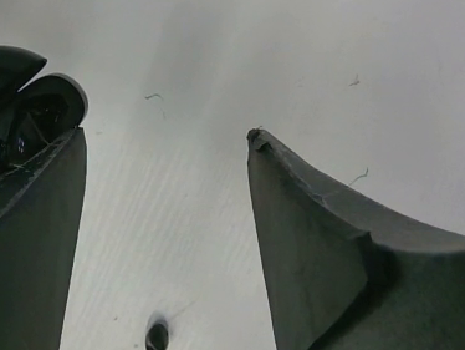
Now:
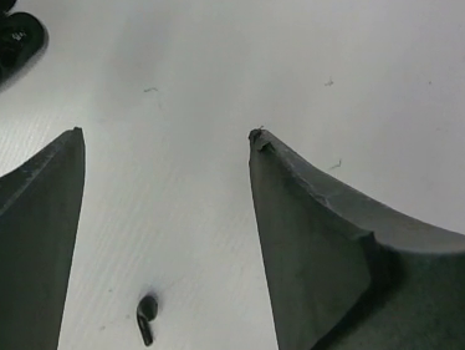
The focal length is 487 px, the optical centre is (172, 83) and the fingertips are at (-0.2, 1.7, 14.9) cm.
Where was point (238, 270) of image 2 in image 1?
[253, 291]
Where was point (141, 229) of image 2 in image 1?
[147, 252]
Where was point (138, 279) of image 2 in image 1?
[145, 306]
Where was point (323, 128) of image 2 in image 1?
[350, 135]
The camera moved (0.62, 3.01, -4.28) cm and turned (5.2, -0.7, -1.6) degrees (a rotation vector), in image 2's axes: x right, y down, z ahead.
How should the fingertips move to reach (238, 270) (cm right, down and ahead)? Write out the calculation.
In image 1: (253, 291)
Lens distortion: small
With the camera's turn undone = (253, 291) rotated by (-5.2, 0.7, 1.6) degrees = (256, 348)
Parallax in y = 348 − 270 = 78 px
Pixels from centre = 348 − 83 = 265 px
Depth = (focal length × move down − pixels from centre × move ahead) ÷ parallax = (487 × 3.01 − 265 × (-4.28)) ÷ 78 = (1465.87 − (-1134.2)) ÷ 78 = 2600.07 ÷ 78 = 33.3 cm
Right of the camera = (x − centre x) × depth ÷ focal length = (238 − 172) × 33.3 ÷ 487 = 4.5 cm
Down from the camera = (y − centre y) × depth ÷ focal length = (270 − 83) × 33.3 ÷ 487 = 12.8 cm
Offset = (right, down, depth) − fingertips = (4.5, 12.8, 33.3) − (-0.2, 1.7, 14.9) = (4.7, 11.1, 18.4) cm
Between the fingers? no
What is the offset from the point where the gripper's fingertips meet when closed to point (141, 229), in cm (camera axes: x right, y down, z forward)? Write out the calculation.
In image 1: (147, 252)
Lens distortion: small
With the camera's turn undone = (147, 252) rotated by (-5.2, 0.7, 1.6) degrees = (147, 302)
Parallax in y = 302 − 229 = 73 px
Pixels from centre = 302 − 83 = 219 px
Depth = (focal length × move down − pixels from centre × move ahead) ÷ parallax = (487 × 3.01 − 219 × (-4.28)) ÷ 73 = (1465.87 − (-937.32)) ÷ 73 = 2403.19 ÷ 73 = 32.9 cm
Right of the camera = (x − centre x) × depth ÷ focal length = (141 − 172) × 32.9 ÷ 487 = -2.1 cm
Down from the camera = (y − centre y) × depth ÷ focal length = (229 − 83) × 32.9 ÷ 487 = 9.9 cm
Offset = (right, down, depth) − fingertips = (-2.1, 9.9, 32.9) − (-0.2, 1.7, 14.9) = (-1.9, 8.2, 18.0) cm
Between the fingers? no
